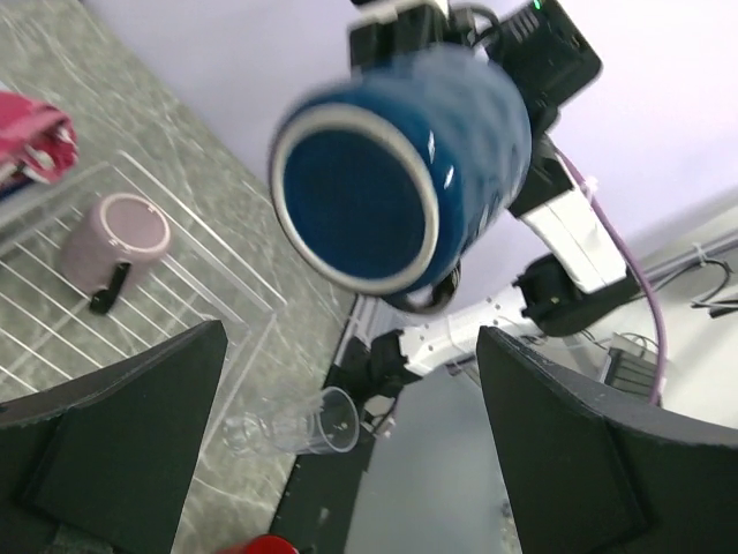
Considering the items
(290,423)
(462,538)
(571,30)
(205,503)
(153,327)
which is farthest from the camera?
(462,538)

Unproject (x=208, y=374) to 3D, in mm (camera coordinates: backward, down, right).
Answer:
(-135, 28, -48)

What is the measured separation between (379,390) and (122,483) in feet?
1.998

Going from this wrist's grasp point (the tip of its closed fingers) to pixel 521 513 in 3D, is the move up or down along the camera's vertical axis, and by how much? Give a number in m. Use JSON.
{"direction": "down", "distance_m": 0.037}

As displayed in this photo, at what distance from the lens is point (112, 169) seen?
2.066 ft

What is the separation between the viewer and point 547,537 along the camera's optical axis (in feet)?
0.296

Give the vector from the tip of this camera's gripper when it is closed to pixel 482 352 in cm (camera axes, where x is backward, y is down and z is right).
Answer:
(1.0, 0.5, 4.1)

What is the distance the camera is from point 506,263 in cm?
90.8

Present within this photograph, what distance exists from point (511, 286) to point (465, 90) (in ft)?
1.522

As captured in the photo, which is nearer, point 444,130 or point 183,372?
point 183,372

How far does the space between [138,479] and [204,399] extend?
0.038 meters

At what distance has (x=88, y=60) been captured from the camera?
0.689 metres

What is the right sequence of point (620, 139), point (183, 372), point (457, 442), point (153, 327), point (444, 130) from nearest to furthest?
1. point (183, 372)
2. point (444, 130)
3. point (153, 327)
4. point (620, 139)
5. point (457, 442)

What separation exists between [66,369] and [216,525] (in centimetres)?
23.7

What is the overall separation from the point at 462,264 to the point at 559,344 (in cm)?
25.0

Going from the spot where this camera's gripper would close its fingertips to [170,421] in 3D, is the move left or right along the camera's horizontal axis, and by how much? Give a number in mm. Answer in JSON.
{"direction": "left", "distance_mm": 42}

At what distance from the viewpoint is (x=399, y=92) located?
0.463 feet

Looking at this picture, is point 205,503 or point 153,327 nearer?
point 205,503

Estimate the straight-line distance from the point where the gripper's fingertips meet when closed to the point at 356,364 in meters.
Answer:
0.607

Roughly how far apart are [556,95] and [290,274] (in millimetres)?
563

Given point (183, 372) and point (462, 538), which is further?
point (462, 538)

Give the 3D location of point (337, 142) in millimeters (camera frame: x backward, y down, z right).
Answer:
(-149, -45, -10)

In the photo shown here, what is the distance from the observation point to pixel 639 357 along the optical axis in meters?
0.830

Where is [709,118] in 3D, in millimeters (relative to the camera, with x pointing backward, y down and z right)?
(-709, -257, 544)

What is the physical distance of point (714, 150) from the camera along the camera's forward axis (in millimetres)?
738

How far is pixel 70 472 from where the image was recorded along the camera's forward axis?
74mm

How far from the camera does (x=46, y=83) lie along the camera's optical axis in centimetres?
61.7
